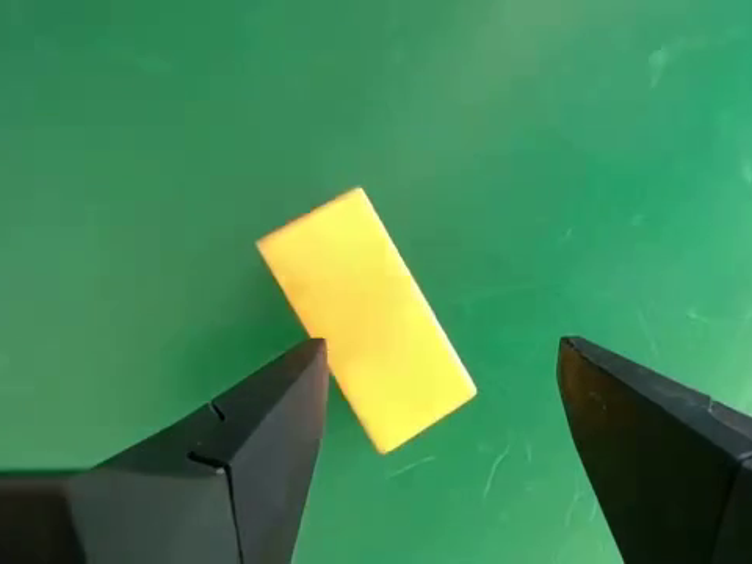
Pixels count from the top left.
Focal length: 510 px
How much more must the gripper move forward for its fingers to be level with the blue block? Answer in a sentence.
I can't see the blue block here.

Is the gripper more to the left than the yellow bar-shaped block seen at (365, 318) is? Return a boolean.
false

